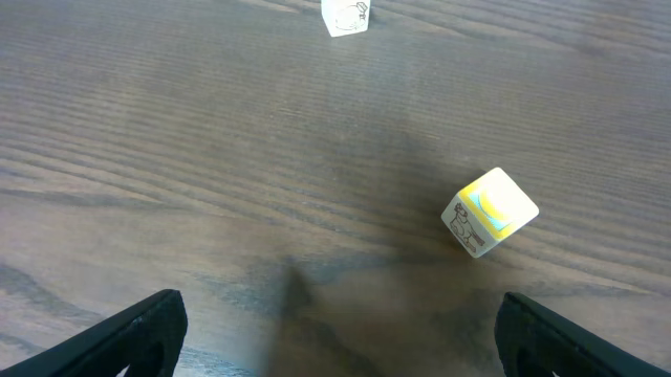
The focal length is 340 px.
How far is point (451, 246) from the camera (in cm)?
18.8
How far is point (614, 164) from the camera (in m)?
0.213
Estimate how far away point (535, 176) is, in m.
0.208
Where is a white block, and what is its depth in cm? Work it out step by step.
Position in the image: (490, 209)
Endpoints: (455, 235), (519, 187)
Apparent span = sqrt((519 - 455)^2 + (235 - 187)^2) = 80 px
Physical span ≈ 4.0 cm
Depth = focal length * physical span / apparent span = 340 * 4.0 / 80 = 17.0 cm
